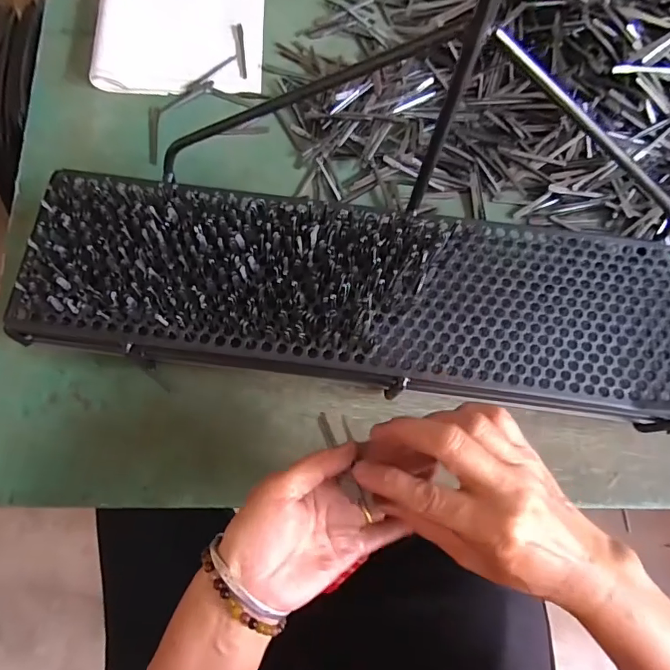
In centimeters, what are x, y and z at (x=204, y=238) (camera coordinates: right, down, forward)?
(-10.0, -7.3, 35.5)

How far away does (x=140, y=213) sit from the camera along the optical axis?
1.186 feet

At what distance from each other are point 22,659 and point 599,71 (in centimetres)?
132.2

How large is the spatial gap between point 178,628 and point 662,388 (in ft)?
1.256

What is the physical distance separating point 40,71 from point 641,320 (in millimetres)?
623

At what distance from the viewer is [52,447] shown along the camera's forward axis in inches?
14.99

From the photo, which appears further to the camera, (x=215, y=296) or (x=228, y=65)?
(x=228, y=65)

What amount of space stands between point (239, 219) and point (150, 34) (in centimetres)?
28.3

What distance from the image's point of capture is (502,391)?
1.145ft

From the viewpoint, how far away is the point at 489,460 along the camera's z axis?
0.810ft

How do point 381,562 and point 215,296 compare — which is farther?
point 381,562

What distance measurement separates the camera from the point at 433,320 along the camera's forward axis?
36.6 cm

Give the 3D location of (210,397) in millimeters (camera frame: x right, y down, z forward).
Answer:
(-109, 55, 398)

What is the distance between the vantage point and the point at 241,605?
25.6 cm

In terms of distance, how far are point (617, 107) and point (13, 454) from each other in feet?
2.131

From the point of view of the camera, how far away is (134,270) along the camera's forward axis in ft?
1.137

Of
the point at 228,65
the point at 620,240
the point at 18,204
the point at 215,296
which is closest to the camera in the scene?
the point at 215,296

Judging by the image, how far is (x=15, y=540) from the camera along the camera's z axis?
2.907 feet

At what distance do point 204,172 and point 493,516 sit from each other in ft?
1.282

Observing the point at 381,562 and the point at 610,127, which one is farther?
the point at 610,127

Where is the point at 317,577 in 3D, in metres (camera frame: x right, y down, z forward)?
(-0.011, 0.151, 0.281)

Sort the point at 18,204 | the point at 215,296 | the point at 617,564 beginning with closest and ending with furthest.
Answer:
the point at 617,564
the point at 215,296
the point at 18,204

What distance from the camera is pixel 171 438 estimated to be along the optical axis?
0.388 m
